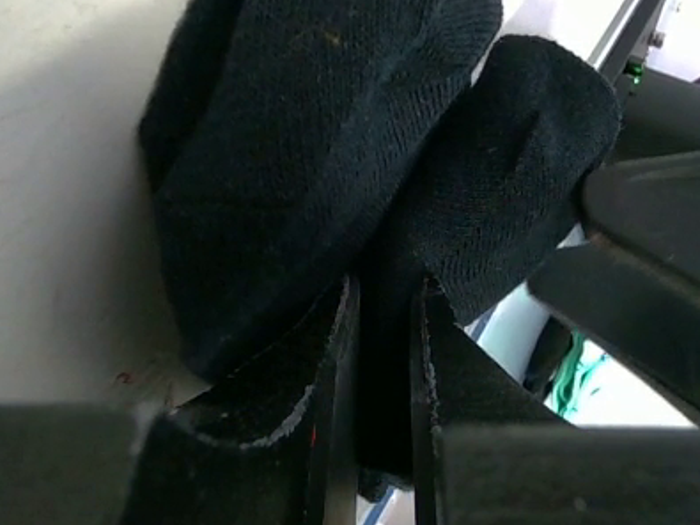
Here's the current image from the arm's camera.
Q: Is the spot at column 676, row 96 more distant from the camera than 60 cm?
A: no
